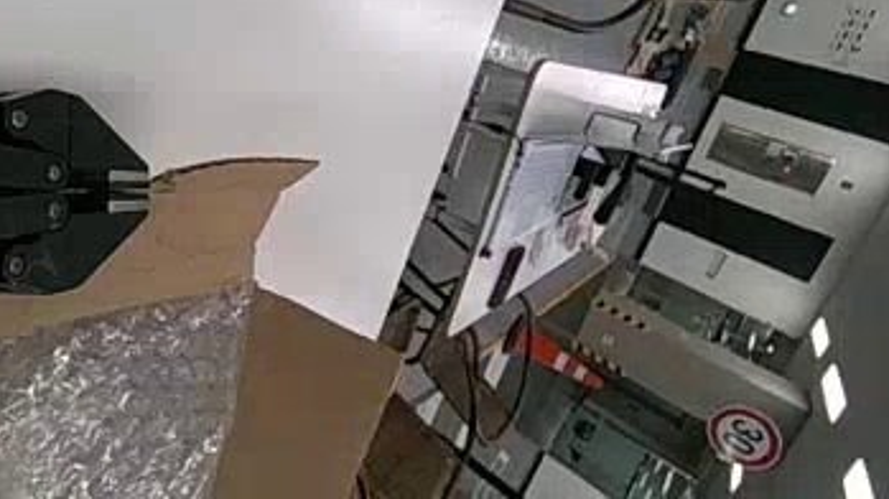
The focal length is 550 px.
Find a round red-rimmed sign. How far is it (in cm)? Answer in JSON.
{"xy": [742, 431], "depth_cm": 396.5}
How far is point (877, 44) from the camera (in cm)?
710.3
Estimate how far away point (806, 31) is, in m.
7.546
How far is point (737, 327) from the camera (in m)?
8.404
